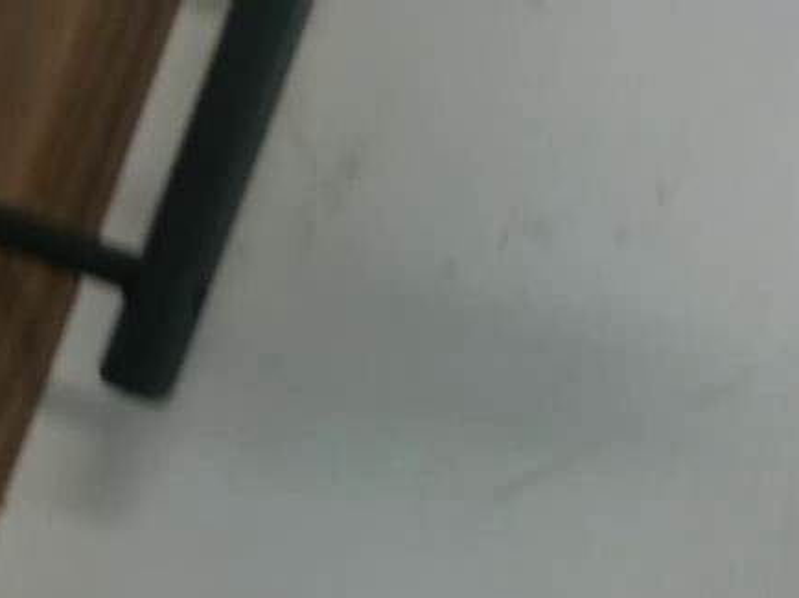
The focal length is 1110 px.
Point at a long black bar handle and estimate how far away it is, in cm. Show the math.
Position in the image: (262, 32)
Endpoints: (170, 178), (240, 203)
Apparent size = sqrt((240 - 170)**2 + (203 - 178)**2) = 74 px
Real size ~ 1.8 cm
Distance = focal length * real size / apparent size = 1110 * 1.8 / 74 = 27.0 cm
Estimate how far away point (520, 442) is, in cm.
30.9
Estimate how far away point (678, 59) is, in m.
0.31
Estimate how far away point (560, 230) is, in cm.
31.4
